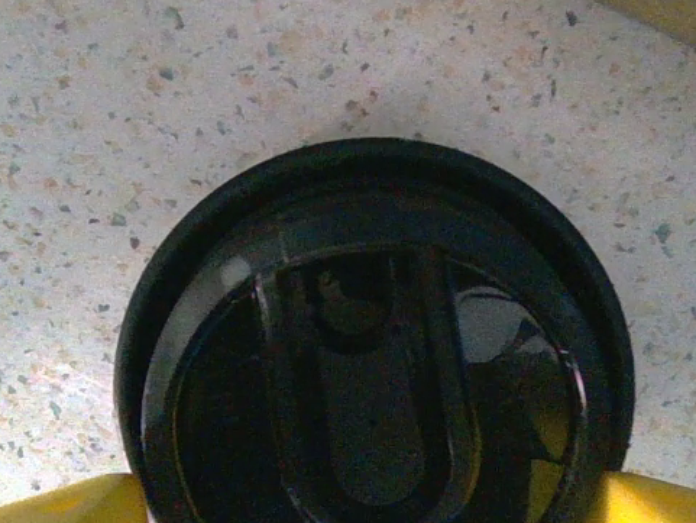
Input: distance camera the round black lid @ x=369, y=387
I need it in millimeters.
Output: roughly 81 millimeters
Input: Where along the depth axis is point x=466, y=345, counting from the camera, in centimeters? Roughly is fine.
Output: roughly 8 centimeters
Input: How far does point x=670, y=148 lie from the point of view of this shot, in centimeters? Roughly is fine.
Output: roughly 12 centimeters
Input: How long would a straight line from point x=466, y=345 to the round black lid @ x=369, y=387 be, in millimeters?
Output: roughly 16 millimeters
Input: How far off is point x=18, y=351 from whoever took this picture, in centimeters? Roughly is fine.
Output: roughly 13 centimeters
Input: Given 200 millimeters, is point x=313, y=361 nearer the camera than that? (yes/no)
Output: yes
